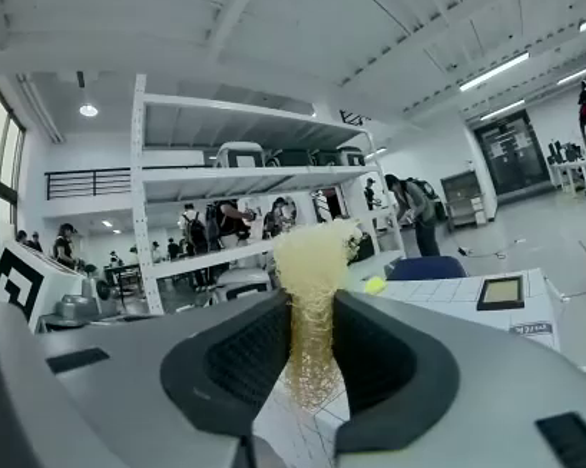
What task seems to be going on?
Gripping a pale yellow, spongy object

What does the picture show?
A gripper with dark jaws holds a pale yellow, mesh-like object in a large white room with metal shelves and several people in the background.

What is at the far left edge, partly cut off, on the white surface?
It is a black and white square marker pattern.

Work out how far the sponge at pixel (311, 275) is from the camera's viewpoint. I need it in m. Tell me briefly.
The distance between the lens and the sponge at pixel (311, 275) is 0.11 metres.

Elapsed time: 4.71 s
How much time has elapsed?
4.71 seconds have elapsed.

